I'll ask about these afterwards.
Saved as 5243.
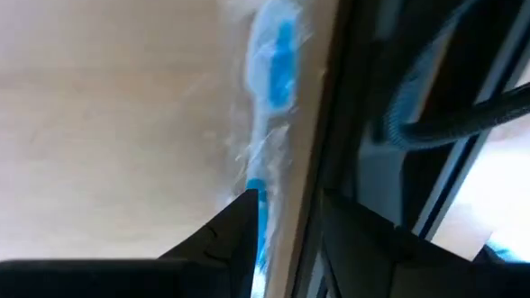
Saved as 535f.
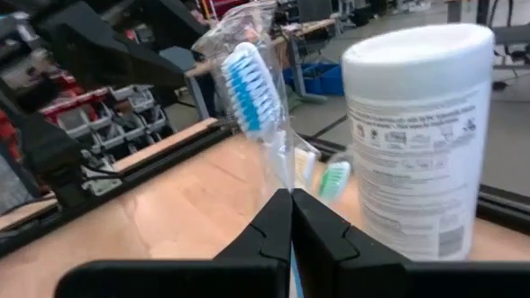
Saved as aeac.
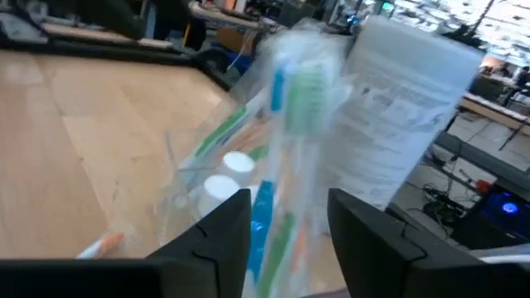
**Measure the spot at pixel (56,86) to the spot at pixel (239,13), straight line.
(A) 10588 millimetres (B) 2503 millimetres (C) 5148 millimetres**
(B) 2503 millimetres

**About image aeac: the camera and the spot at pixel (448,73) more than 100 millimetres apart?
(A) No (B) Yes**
(B) Yes

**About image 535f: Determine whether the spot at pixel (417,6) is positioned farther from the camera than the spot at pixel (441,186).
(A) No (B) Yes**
(B) Yes

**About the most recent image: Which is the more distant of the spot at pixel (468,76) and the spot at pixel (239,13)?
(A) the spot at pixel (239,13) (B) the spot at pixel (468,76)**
(A) the spot at pixel (239,13)

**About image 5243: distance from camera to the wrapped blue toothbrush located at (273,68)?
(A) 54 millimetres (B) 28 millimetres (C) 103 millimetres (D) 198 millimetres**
(C) 103 millimetres

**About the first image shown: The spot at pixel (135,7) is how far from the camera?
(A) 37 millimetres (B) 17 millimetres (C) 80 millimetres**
(C) 80 millimetres

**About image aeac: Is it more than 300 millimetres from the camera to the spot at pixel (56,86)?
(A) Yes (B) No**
(A) Yes

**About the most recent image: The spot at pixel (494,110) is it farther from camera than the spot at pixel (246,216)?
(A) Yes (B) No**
(A) Yes

